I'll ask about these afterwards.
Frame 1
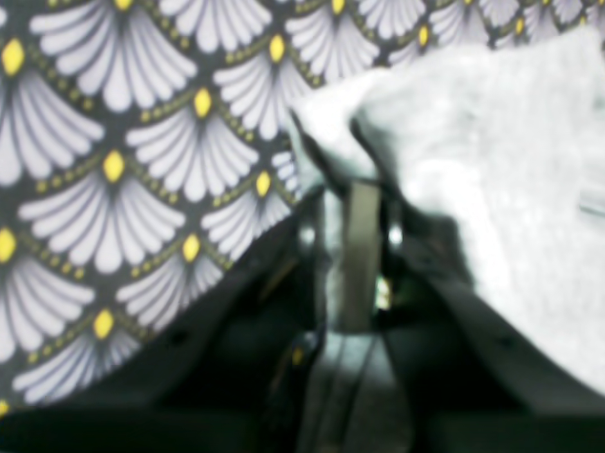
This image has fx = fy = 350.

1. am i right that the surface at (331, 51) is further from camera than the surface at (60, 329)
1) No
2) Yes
2) Yes
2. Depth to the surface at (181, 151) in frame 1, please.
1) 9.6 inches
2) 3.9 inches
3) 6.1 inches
2) 3.9 inches
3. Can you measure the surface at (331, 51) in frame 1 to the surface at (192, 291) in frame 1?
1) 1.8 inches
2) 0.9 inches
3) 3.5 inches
3) 3.5 inches
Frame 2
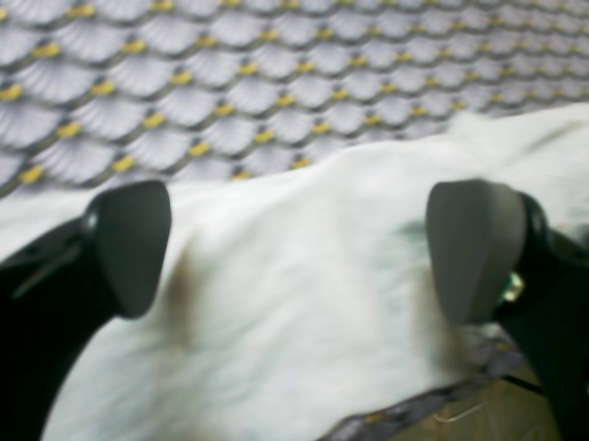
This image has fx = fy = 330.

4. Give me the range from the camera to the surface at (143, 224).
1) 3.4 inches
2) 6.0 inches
1) 3.4 inches
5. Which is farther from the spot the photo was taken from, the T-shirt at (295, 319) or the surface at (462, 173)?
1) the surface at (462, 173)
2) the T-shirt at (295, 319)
1) the surface at (462, 173)
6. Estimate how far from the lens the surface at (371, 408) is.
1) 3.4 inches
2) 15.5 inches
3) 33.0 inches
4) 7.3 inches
4) 7.3 inches
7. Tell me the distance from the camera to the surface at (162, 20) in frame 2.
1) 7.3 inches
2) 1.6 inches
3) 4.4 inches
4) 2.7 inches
1) 7.3 inches
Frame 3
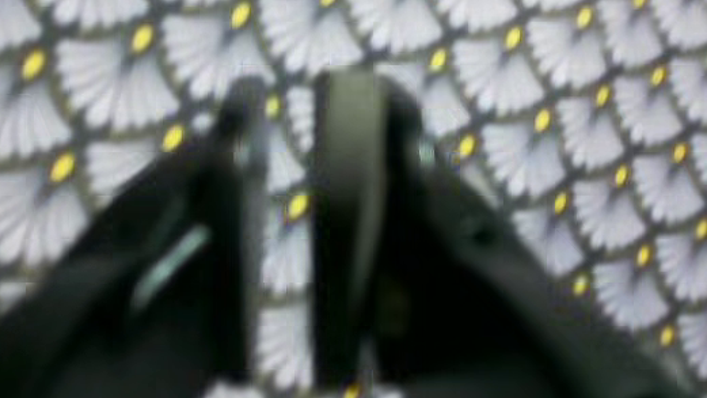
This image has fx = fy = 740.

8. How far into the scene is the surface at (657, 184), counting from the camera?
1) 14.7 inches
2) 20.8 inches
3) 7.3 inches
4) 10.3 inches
4) 10.3 inches
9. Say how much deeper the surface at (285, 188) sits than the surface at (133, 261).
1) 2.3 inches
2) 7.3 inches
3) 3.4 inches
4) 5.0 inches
4) 5.0 inches
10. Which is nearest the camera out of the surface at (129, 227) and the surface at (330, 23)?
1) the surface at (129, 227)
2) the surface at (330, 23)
1) the surface at (129, 227)
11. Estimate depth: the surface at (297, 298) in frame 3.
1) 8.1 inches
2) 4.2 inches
1) 8.1 inches
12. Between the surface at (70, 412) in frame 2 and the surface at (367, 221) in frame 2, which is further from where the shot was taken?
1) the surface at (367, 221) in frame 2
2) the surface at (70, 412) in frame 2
1) the surface at (367, 221) in frame 2
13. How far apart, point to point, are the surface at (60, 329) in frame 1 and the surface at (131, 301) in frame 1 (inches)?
0.6 inches.
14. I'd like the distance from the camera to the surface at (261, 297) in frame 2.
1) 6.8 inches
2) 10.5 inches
1) 6.8 inches
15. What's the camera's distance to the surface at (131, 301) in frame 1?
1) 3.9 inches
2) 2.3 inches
1) 3.9 inches
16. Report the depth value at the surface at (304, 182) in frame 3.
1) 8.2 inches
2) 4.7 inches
1) 8.2 inches
